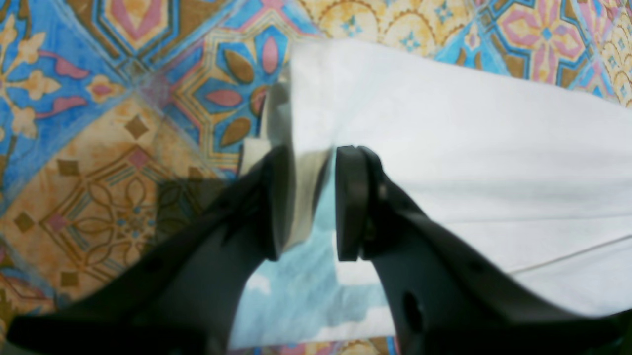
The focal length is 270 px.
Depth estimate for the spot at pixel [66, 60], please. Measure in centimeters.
The camera is 11.9 centimeters from the spot at pixel [66, 60].
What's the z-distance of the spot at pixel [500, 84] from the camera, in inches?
It's roughly 6.3 inches from the lens.
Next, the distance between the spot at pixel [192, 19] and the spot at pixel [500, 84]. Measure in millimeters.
Roughly 174 millimeters in a straight line.
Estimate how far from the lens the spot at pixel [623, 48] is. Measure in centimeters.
20.5 centimeters.
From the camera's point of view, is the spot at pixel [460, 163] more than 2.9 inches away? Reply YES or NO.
YES
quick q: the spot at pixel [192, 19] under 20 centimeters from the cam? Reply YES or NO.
YES
